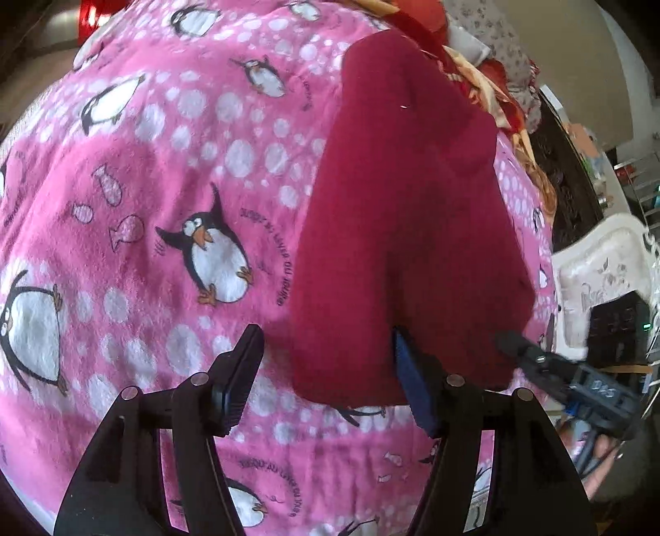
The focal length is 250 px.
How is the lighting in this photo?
Dim and uneven
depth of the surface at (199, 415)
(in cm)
5.8
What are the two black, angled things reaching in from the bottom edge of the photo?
The gripper's jaws
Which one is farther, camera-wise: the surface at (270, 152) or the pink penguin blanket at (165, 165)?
surface at (270, 152)
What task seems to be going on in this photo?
A piece of dark red cloth is being handled, perhaps folded, on a pink penguin-print blanket.
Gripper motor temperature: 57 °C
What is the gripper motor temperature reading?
57 °C
